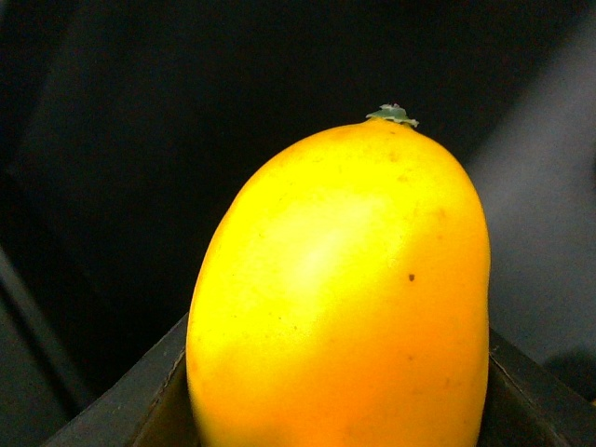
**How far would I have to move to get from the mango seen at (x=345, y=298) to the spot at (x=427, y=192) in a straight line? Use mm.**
23 mm

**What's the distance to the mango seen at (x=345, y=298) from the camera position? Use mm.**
59 mm

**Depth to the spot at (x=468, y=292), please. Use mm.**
65 mm

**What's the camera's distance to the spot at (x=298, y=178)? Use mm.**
67 mm

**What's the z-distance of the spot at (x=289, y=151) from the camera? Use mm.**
75 mm

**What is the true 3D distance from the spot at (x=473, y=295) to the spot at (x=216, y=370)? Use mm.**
47 mm

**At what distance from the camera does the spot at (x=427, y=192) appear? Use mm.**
64 mm

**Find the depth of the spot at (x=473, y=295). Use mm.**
66 mm

